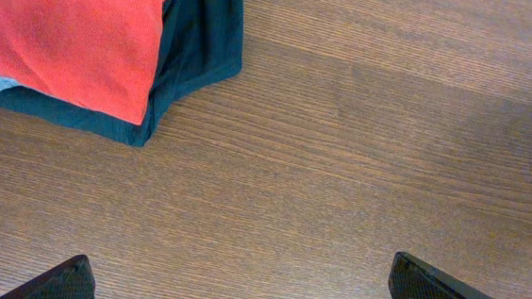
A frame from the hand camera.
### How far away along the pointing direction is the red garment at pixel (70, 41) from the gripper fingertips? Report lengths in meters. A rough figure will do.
0.10 meters

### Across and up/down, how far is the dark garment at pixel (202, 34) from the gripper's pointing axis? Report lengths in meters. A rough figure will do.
0.03 meters to the left and 0.06 meters up

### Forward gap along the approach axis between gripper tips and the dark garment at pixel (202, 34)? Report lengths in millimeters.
202 millimeters

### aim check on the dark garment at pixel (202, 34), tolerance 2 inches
No

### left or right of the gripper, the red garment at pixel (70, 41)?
Left

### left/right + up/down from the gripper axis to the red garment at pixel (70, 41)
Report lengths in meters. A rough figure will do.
0.09 meters to the left and 0.06 meters up

